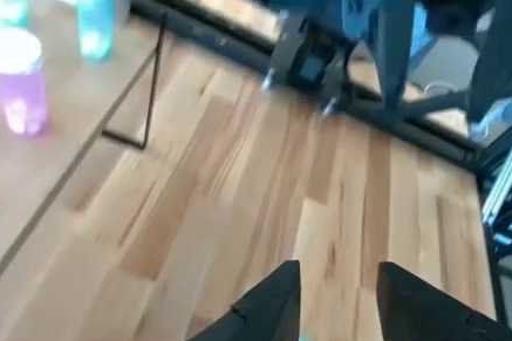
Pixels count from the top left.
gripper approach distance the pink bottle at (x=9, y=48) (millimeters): 124
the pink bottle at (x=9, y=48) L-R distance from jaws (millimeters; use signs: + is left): 173
